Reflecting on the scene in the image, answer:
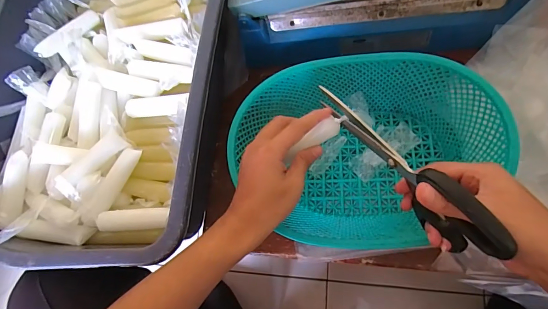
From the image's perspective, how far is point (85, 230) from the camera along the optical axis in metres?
0.44

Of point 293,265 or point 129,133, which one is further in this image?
point 293,265

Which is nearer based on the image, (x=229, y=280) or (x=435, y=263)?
(x=435, y=263)

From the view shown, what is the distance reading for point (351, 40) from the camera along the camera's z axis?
49.4 cm

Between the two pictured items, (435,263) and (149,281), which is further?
(435,263)

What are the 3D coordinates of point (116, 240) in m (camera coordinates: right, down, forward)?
(-0.218, 0.119, 0.474)

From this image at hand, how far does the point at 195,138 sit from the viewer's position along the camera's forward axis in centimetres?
38.9

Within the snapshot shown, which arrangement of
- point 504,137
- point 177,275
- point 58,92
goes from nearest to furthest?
point 177,275, point 504,137, point 58,92

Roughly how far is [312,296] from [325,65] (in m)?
0.51

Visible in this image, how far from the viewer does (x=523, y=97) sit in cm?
37.5

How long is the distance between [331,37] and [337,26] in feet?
0.06

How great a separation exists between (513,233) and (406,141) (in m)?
0.24

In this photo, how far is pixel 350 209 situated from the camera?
1.540 ft

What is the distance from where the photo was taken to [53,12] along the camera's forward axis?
0.57m

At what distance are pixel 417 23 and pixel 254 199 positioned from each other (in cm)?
33.7

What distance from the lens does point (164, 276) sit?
335 millimetres

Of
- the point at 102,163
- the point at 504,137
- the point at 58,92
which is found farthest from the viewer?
the point at 58,92

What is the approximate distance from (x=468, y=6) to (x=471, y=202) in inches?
12.15

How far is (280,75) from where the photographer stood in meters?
0.45

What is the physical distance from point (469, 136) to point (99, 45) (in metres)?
0.56

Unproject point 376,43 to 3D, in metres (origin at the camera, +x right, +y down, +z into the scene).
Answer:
(0.148, -0.160, 0.495)

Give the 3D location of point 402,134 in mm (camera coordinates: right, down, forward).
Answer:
(179, -27, 480)

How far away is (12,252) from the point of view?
0.39 m
